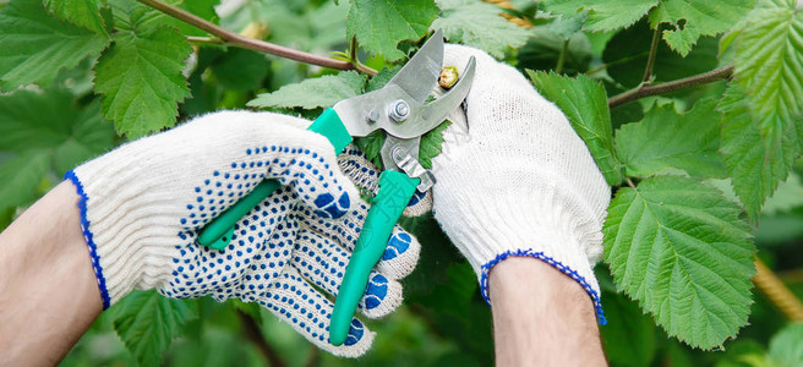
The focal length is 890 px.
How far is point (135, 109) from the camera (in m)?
0.562
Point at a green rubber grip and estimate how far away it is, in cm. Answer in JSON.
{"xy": [370, 247], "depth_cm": 54.8}
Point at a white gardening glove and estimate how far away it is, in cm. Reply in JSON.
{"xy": [262, 244], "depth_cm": 53.7}
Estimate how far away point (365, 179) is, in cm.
57.2
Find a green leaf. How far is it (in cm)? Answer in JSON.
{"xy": [682, 257], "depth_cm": 54.2}
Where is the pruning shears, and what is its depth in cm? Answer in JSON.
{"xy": [395, 158], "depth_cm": 55.5}
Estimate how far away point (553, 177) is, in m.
0.553
